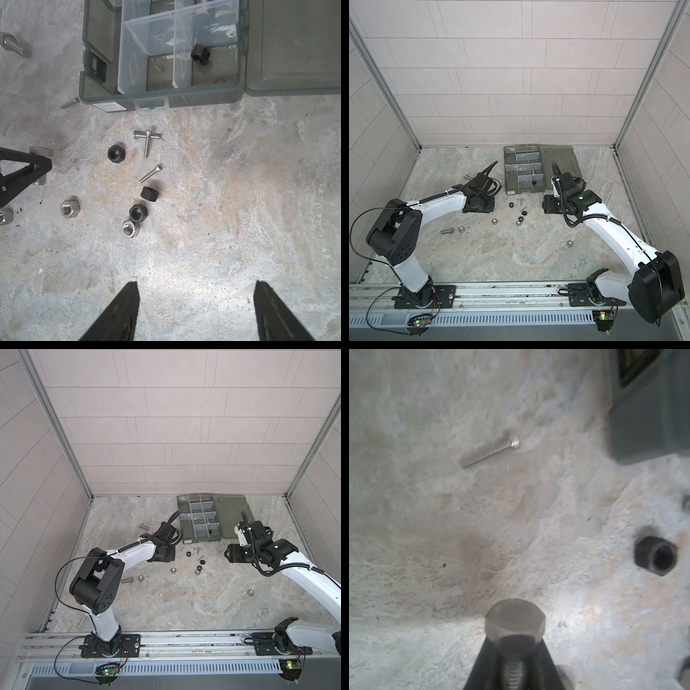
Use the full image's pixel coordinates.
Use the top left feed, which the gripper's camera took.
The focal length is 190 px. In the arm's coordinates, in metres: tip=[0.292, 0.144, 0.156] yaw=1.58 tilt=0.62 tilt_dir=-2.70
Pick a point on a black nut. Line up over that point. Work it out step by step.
Black nut: at (200, 54)
Spot straight below the gripper: (227, 238)
Offset right in the image ≈ -0.023 m
Offset up in the image ≈ 0.203 m
Image right, in the arm's axes = (cos(yaw), sin(yaw)) = (cos(1.58), sin(1.58)) = (-0.009, 1.000)
Image up, in the arm's axes = (-sin(yaw), cos(yaw)) = (-1.000, -0.009)
Move = offset right × image right + offset up × image up = -0.023 × (-0.009, 1.000) + 0.203 × (-1.000, -0.009) = (-0.203, -0.025) m
Target = tip + move = (0.292, 0.144) + (-0.203, -0.025) = (0.089, 0.119) m
Length of the move = √((-0.203)² + (-0.025)²) = 0.205 m
Lined up before moving (within 0.02 m)? 0.205 ≥ 0.02, so no
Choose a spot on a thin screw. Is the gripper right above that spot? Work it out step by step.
Thin screw: at (70, 103)
Spot straight below the gripper: (227, 238)
Offset right in the image ≈ -0.241 m
Offset up in the image ≈ 0.187 m
Image right, in the arm's axes = (cos(yaw), sin(yaw)) = (cos(1.58), sin(1.58)) = (-0.009, 1.000)
Image up, in the arm's axes = (-sin(yaw), cos(yaw)) = (-1.000, -0.009)
Move = offset right × image right + offset up × image up = -0.241 × (-0.009, 1.000) + 0.187 × (-1.000, -0.009) = (-0.185, -0.243) m
Target = tip + move = (0.292, 0.144) + (-0.185, -0.243) = (0.107, -0.099) m
Length of the move = √((-0.185)² + (-0.243)²) = 0.305 m
Lined up (within 0.02 m)? 0.305 ≥ 0.02, so no
